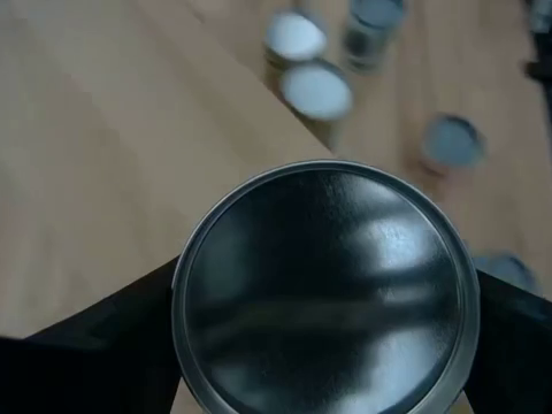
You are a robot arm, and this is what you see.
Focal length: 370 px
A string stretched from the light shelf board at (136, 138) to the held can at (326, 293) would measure 245 millimetres.
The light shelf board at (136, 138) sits 286 millimetres from the camera.
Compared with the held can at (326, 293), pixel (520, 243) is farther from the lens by 333 millimetres.
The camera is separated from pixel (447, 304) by 79 millimetres.
